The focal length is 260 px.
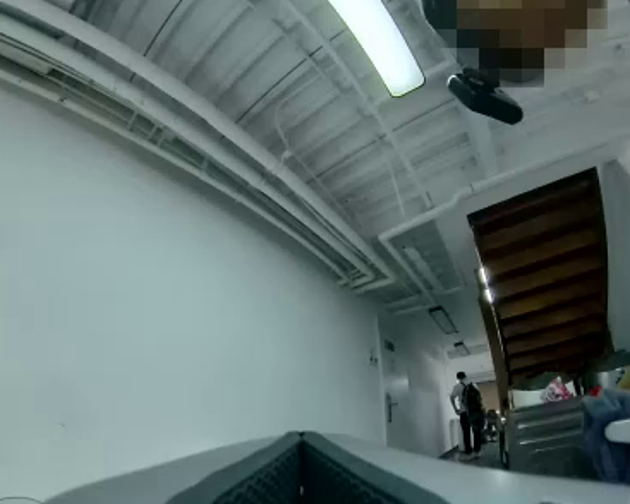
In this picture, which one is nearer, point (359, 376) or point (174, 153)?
point (174, 153)

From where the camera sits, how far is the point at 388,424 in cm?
240.7

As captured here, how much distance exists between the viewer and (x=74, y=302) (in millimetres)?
799

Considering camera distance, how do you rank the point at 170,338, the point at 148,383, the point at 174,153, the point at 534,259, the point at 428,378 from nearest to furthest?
the point at 148,383
the point at 170,338
the point at 174,153
the point at 534,259
the point at 428,378

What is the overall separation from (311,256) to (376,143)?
110.1 cm

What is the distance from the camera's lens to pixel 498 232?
2.196m

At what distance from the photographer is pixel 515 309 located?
2.309m

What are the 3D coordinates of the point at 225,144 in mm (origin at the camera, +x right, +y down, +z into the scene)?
(-560, -708, 1614)

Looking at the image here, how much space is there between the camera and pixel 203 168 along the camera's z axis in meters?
1.507

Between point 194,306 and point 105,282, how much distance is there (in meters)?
0.462

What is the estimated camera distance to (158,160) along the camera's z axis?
1.443 metres

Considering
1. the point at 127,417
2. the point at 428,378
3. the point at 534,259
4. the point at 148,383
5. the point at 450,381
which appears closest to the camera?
the point at 127,417

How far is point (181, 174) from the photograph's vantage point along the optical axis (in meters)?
1.545

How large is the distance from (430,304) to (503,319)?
3.165 ft

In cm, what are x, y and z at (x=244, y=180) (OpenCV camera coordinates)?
(-47.2, -49.8, 175.5)

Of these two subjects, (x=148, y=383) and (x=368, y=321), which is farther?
(x=368, y=321)

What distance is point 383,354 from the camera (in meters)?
2.911

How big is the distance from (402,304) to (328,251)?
1572 millimetres

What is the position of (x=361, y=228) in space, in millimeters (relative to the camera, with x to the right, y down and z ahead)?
(443, -227, 2515)

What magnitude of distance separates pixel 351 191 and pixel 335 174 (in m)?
0.212

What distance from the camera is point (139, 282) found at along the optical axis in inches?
42.27

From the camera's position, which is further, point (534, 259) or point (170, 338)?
point (534, 259)

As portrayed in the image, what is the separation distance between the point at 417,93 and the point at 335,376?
2.141 m
